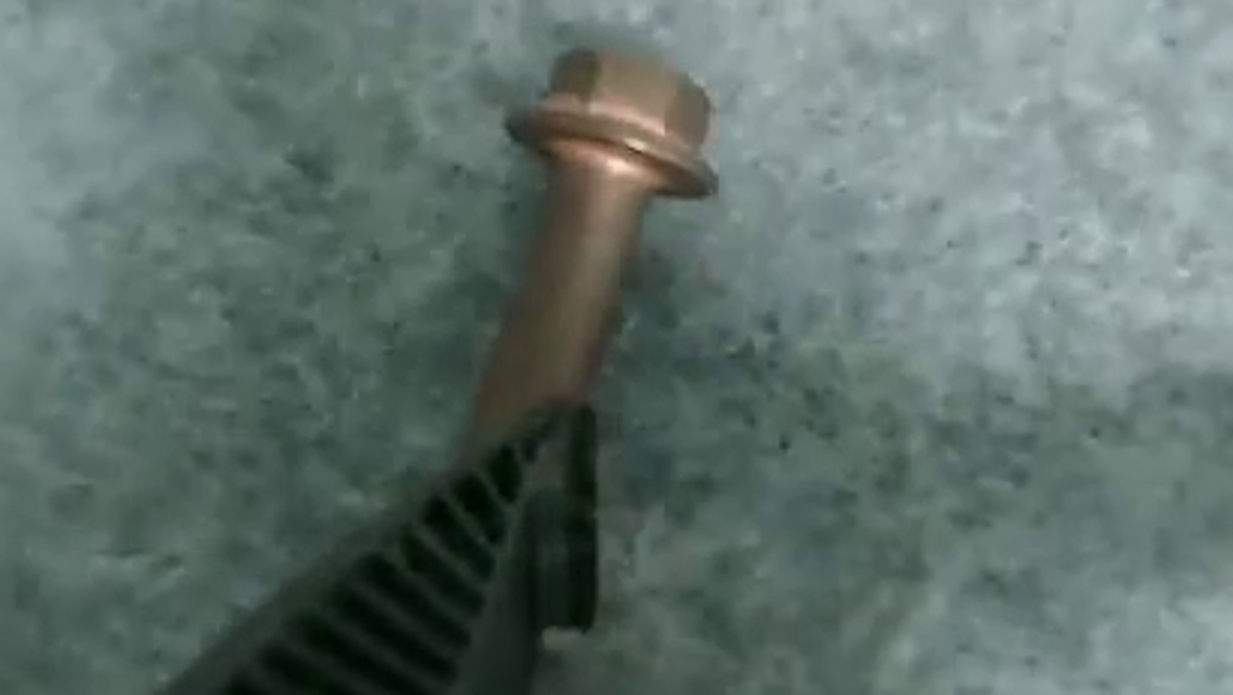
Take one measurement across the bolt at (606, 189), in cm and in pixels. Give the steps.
True size ~ 3.4 cm
Opposite edges: (580, 405), (624, 50)
Size in the image = sqrt((624 - 580)**2 + (405 - 50)**2) = 358 px
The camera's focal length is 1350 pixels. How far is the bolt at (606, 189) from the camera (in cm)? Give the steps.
Distance from the camera = focal length * true size / size in the image = 1350 * 3.4 / 358 = 12.8 cm
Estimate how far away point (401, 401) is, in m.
0.129
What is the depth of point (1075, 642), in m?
0.122
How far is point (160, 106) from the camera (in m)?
0.138
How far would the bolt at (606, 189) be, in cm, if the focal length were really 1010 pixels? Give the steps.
Distance from the camera = focal length * true size / size in the image = 1010 * 3.4 / 358 = 9.6 cm
